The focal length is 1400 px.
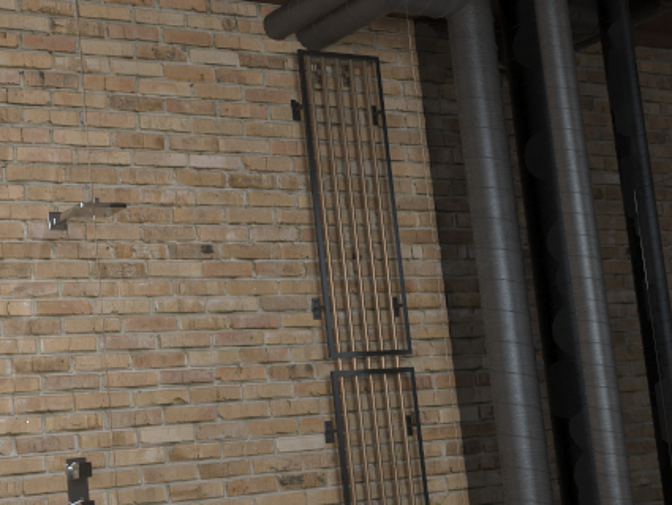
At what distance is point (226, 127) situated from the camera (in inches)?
194

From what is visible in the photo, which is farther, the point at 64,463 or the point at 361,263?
the point at 361,263

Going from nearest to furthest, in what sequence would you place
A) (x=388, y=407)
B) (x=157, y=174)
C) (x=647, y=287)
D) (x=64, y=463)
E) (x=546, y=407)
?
(x=64, y=463)
(x=157, y=174)
(x=388, y=407)
(x=647, y=287)
(x=546, y=407)

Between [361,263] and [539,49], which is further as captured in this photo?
[539,49]

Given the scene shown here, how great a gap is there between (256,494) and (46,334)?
92 cm

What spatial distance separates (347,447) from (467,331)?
5.74ft

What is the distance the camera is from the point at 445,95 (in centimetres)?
673

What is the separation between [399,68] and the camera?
17.8 feet

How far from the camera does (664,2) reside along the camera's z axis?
562 centimetres

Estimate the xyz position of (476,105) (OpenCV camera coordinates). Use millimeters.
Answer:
(610, -640, 6171)

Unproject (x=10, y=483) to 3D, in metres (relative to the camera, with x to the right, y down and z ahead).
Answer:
(-1.00, 0.71, 4.24)

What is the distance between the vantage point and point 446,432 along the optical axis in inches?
206

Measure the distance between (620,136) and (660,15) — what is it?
1.67 ft

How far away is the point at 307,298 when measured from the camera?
4992 mm

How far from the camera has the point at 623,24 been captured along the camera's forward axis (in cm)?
580

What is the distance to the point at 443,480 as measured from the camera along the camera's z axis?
17.0ft

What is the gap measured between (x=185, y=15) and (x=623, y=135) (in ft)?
6.35

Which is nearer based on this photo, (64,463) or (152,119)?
(64,463)

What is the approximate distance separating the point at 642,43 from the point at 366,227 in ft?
4.70

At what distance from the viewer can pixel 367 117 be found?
5.30 meters

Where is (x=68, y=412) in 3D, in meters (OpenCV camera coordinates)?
(-0.85, 0.51, 4.39)

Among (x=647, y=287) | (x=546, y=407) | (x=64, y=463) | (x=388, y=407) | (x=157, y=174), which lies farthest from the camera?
(x=546, y=407)

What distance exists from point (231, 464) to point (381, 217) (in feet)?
3.73
